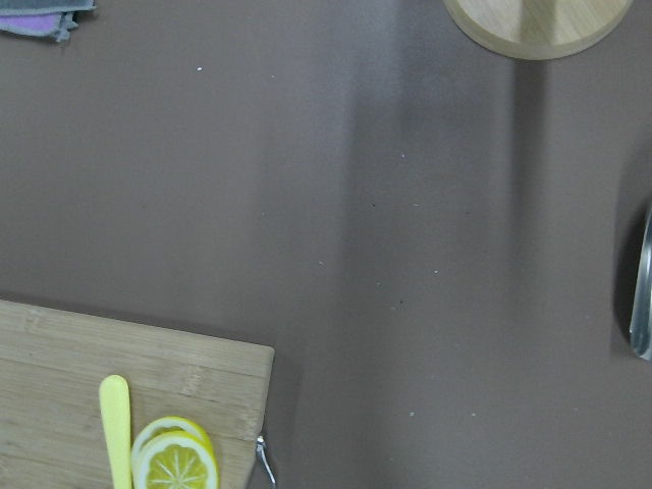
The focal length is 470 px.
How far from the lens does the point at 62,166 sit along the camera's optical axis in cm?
39.3

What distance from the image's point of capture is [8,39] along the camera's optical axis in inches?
16.33

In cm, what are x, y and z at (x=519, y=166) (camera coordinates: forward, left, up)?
(35.4, -14.4, 5.7)

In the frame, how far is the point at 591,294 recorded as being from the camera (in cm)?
33.6

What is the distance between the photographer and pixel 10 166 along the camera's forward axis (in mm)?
398

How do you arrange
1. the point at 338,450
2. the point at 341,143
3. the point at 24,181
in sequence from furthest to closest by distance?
the point at 24,181 → the point at 341,143 → the point at 338,450

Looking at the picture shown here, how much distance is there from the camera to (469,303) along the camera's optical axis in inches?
13.57

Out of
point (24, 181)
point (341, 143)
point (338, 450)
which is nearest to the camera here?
point (338, 450)

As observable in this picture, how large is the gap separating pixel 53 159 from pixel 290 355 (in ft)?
0.847

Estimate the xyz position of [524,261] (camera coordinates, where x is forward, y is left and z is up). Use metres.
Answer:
(0.344, -0.144, -0.013)

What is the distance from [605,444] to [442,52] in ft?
1.018

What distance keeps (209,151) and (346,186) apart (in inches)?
4.56

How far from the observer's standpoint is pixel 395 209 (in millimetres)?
359

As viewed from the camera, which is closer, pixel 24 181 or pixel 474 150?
pixel 474 150

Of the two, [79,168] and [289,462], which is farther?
[79,168]

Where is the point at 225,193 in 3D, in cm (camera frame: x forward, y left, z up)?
(37.5, 8.1, 4.0)

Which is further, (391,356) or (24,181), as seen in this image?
(24,181)

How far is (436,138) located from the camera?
0.363 metres

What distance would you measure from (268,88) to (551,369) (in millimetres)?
303

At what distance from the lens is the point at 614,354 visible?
330 mm

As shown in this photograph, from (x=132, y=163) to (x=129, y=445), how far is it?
217 mm

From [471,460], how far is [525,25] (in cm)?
32.2

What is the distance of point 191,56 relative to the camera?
39.4 centimetres
